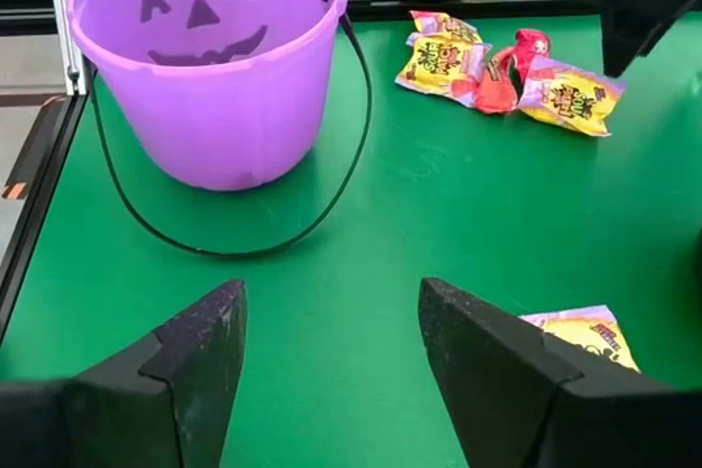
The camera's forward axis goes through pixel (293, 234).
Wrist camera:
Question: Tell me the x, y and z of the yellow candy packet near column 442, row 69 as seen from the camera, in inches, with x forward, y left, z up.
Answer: (15.8, -5.7, 6.0)

